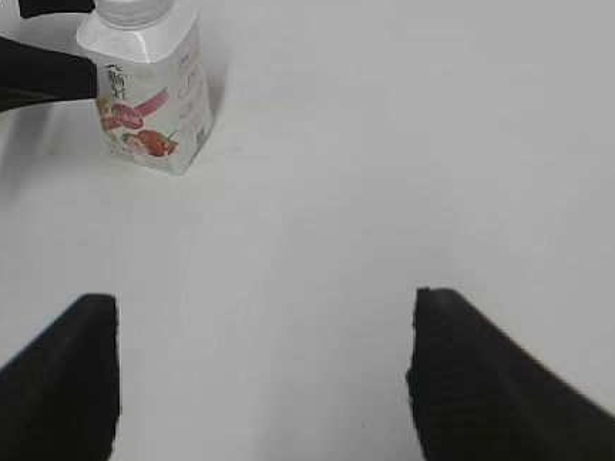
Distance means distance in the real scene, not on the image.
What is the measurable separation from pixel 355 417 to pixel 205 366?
79 millimetres

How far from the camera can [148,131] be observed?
0.396 metres

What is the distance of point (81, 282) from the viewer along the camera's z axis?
38.7 centimetres

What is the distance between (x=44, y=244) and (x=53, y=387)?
1.101 feet

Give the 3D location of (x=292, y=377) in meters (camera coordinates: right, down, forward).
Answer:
(-0.008, 0.074, 0.357)

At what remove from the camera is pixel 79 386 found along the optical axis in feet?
0.320

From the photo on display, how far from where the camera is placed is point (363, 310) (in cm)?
37.8

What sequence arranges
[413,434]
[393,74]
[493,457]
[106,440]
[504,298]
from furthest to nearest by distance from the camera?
[393,74] > [504,298] > [413,434] > [106,440] > [493,457]

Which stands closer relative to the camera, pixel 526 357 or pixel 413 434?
pixel 526 357

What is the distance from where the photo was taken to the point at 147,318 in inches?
14.78

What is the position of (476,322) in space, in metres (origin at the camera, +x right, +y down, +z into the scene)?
(0.025, 0.014, 0.106)

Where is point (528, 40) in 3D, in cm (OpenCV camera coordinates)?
(15.6, -13.5, 50.0)

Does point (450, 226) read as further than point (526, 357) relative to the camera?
Yes

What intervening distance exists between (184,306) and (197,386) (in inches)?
1.82

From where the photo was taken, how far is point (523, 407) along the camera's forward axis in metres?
0.084

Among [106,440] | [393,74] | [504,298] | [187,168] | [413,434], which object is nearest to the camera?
[106,440]

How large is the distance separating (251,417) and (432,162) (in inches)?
7.61

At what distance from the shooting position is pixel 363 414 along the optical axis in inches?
13.65

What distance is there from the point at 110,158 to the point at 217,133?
7.0 centimetres

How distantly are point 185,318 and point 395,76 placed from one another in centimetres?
22.5

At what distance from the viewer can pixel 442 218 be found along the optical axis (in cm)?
41.4

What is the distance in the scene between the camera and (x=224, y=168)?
43.5 centimetres
